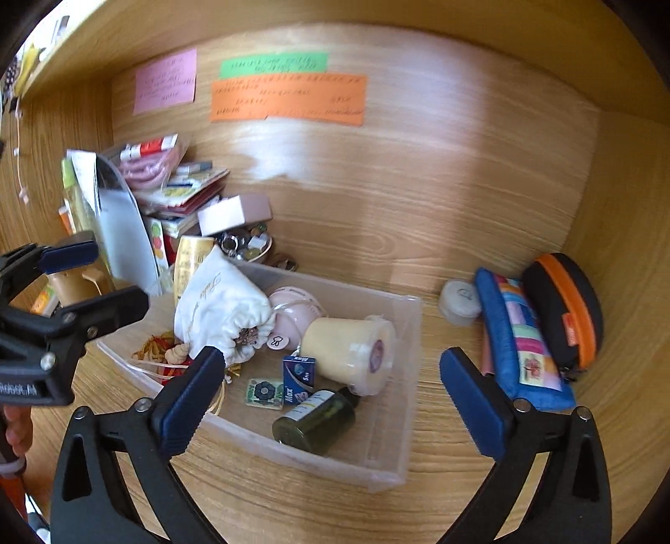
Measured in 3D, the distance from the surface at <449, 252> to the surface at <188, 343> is 0.331 m.
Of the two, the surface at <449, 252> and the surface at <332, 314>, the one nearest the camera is the surface at <332, 314>.
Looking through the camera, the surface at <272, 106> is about 0.262 m away.
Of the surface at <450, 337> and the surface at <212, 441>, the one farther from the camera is the surface at <450, 337>.
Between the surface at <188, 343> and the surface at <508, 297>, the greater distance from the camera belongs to the surface at <508, 297>.
